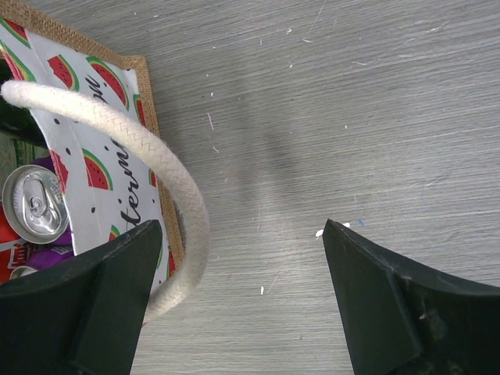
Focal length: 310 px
**how far forward along the approach axis is the bag at pixel column 101, row 109 relative to the finger tips
Use cm.**
3.0 cm

**Looking at the image, is the green bottle at pixel column 18, row 124 situated on the gripper's left or right?**
Left

**Is the fingertip distance to the red can at pixel column 16, row 249 shorter than 38 cm?**
Yes

**To get my fingers lined up with the bag at pixel column 101, row 109, which way and how far do I move sideways in cm?**
Left: 6.0 cm

**Along the gripper's pointing direction, how far is the fingertip plane from the green bottle at pixel column 18, row 124 in cm?**
7.9 cm

